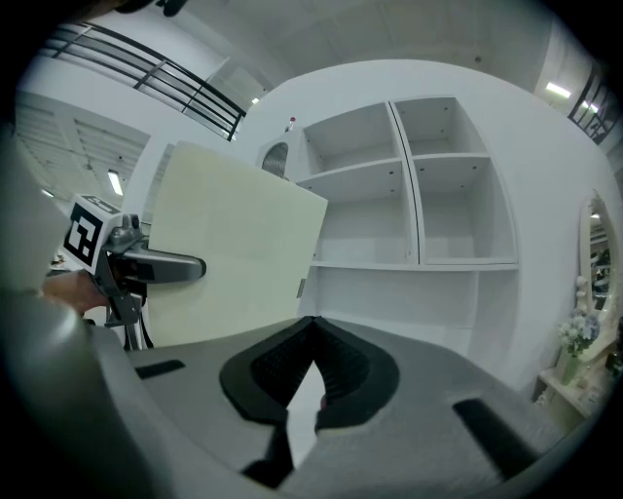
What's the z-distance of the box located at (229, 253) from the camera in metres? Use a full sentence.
The distance from the camera to the box located at (229, 253) is 0.171 m.
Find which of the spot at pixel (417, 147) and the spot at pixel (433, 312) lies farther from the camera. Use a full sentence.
Checking the spot at pixel (417, 147) against the spot at pixel (433, 312), the farther from the camera turns out to be the spot at pixel (417, 147).
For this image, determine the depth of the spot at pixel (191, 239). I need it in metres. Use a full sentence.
In camera coordinates, the spot at pixel (191, 239) has a depth of 0.144 m.
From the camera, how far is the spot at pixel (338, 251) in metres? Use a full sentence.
The distance between the lens and the spot at pixel (338, 251) is 0.679 m.
